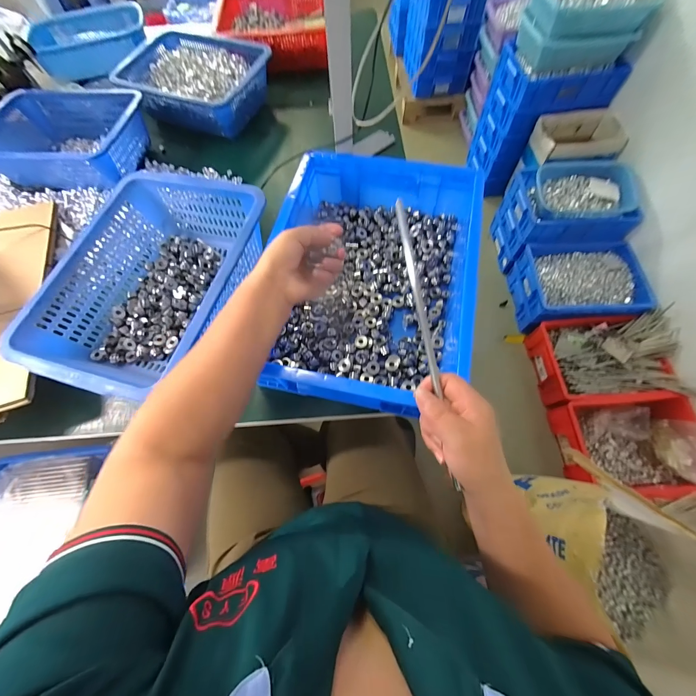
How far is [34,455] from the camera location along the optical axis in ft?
2.635

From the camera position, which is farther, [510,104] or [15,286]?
[510,104]

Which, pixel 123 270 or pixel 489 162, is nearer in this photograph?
pixel 123 270

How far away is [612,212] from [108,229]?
68.66 inches

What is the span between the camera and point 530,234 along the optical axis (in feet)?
4.165

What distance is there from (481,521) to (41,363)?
1.845 ft

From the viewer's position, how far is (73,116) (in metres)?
0.739

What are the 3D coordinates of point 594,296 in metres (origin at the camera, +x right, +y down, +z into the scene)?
(1.007, -0.210, 1.234)

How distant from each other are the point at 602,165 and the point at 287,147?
1394mm

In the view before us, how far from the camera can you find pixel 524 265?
132.3 centimetres

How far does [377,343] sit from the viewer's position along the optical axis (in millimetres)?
480

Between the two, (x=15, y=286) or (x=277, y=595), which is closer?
(x=277, y=595)

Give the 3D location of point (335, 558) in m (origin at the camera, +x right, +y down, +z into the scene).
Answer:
(-0.010, 0.163, 0.235)

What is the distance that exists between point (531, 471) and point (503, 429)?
0.582 ft

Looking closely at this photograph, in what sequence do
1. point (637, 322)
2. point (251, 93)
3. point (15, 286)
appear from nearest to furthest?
point (15, 286)
point (251, 93)
point (637, 322)

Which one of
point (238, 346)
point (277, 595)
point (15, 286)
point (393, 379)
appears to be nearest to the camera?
point (277, 595)

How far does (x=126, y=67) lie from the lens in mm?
679

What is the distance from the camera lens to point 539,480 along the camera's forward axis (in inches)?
34.53

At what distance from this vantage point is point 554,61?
119.4cm

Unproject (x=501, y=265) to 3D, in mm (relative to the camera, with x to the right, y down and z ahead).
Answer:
(756, -407, 1493)

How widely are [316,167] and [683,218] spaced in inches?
54.03

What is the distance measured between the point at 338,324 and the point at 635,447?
51.96 inches

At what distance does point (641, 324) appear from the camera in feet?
4.011
